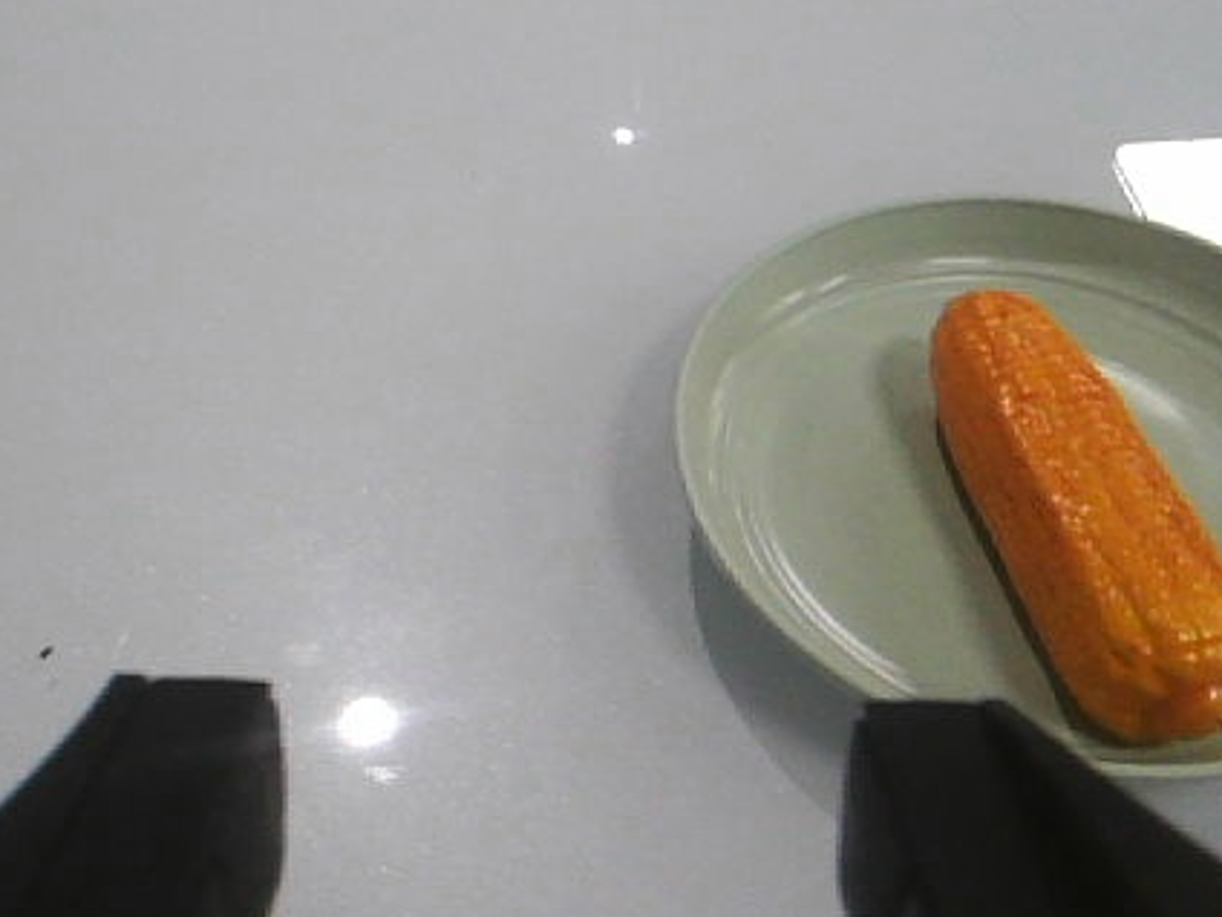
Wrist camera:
Okay, and how long is the corn at 1136,609? I need it in inches. A rough figure will do. Number only.
=> 5
Does the corn at 1136,609 have a width larger than 3 inches?
=> No.
distance camera the corn at 1136,609
I need it in inches. A rough figure will do. Number only.
=> 12
